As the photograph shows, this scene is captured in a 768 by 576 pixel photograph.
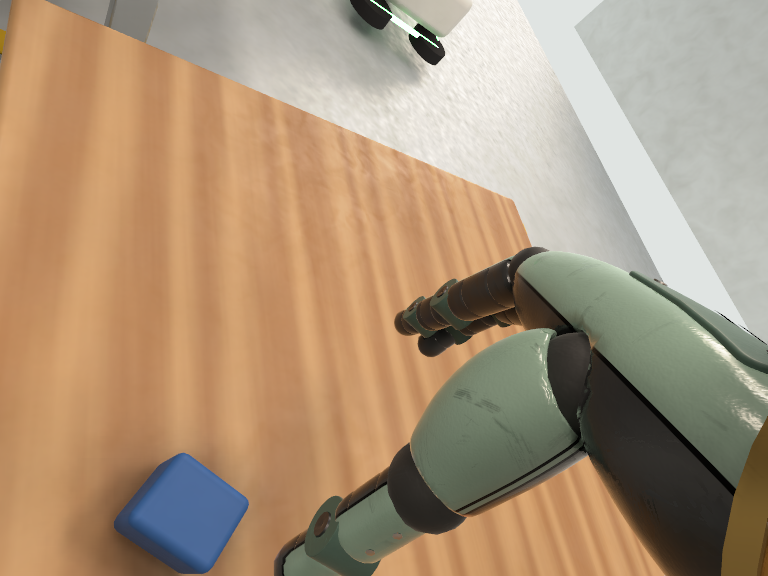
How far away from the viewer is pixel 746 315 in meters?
6.468

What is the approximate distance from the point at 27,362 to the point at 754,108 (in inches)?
360.61

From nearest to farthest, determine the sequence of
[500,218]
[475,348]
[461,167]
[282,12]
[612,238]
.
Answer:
1. [475,348]
2. [500,218]
3. [282,12]
4. [461,167]
5. [612,238]

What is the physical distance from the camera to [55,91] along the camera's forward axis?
31.3 centimetres

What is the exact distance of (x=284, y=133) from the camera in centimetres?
45.6

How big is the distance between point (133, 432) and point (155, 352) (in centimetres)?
5.1

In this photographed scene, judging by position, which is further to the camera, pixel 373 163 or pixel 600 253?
pixel 600 253

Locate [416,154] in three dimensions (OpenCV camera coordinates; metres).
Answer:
(0.163, -0.669, 2.158)

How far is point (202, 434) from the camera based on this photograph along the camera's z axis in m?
0.276

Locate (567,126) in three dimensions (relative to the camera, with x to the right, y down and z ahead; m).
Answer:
(1.956, -1.722, 4.589)

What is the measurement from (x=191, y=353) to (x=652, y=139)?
927.2 cm

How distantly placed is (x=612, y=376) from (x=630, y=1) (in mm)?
10862

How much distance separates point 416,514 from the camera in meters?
0.085

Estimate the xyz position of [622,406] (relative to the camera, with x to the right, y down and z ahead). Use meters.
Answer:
(0.033, 0.017, 0.060)

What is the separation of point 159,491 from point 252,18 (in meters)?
2.009

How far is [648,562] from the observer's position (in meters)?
0.546

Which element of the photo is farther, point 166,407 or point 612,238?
point 612,238

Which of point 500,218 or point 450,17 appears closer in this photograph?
point 500,218

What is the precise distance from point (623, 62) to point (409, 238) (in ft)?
32.344

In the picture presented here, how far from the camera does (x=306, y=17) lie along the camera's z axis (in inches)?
80.68

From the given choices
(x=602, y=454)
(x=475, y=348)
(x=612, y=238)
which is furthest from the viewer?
(x=612, y=238)

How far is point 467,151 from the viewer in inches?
101.78

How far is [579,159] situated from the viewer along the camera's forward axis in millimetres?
4293
